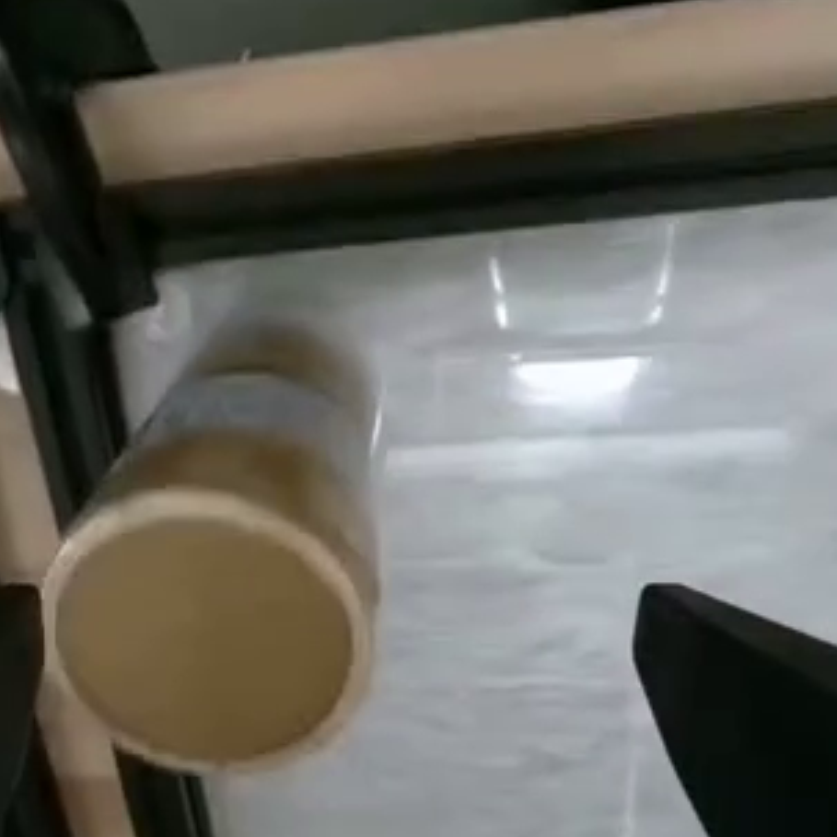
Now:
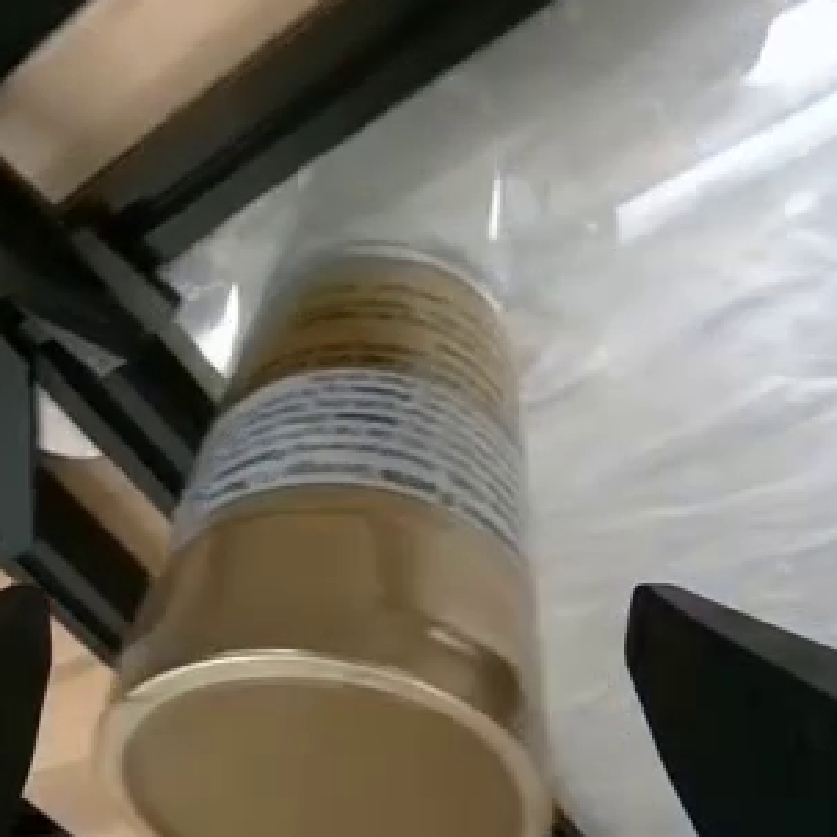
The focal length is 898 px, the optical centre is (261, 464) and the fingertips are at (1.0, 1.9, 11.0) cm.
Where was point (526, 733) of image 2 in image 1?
[372, 621]
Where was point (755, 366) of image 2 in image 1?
[508, 535]
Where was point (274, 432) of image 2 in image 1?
[249, 398]
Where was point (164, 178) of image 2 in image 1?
[192, 210]
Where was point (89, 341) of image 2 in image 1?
[81, 296]
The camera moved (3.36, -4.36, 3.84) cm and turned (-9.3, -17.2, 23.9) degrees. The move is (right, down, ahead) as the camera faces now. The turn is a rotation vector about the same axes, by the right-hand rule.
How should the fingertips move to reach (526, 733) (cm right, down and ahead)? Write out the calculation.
Same point in image 1: (372, 621)
Lens distortion: small
Corrected for the turn = (372, 621) rotated by (9.3, 17.2, -23.9) degrees = (685, 362)
Disparity in y = 362 - 733 = -371 px
Pixels from centre = 362 - 464 = -102 px
Depth = (focal length * move down - pixels from centre * move ahead) / disparity = (898 * (-4.36) - (-102) * 3.84) / (-371) = (-3915.28 - (-391.68)) / (-371) = -3523.6 / (-371) = 9.5 cm
Right of the camera = (x - centre x) * depth / focal length = (526 - 261) * 9.5 / 898 = 2.8 cm
Down from the camera = (y - centre y) * depth / focal length = (733 - 464) * 9.5 / 898 = 2.8 cm
Offset = (right, down, depth) - fingertips = (2.8, 2.8, 9.5) - (1.0, 1.9, 11.0) = (1.8, 0.9, -1.5) cm
Between the fingers? yes
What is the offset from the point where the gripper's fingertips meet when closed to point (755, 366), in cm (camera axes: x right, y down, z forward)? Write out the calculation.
Same point in image 1: (508, 535)
Lens distortion: small
Corrected for the turn = (508, 535) rotated by (9.3, 17.2, -23.9) degrees = (808, 207)
Disparity in y = 207 - 366 = -159 px
Pixels from centre = 207 - 464 = -257 px
Depth = (focal length * move down - pixels from centre * move ahead) / disparity = (898 * (-4.36) - (-257) * 3.84) / (-159) = (-3915.28 - (-986.88)) / (-159) = -2928.4 / (-159) = 18.4 cm
Right of the camera = (x - centre x) * depth / focal length = (755 - 261) * 18.4 / 898 = 10.1 cm
Down from the camera = (y - centre y) * depth / focal length = (366 - 464) * 18.4 / 898 = -2.0 cm
Offset = (right, down, depth) - fingertips = (10.1, -2.0, 18.4) - (1.0, 1.9, 11.0) = (9.1, -3.9, 7.4) cm
Between the fingers? no
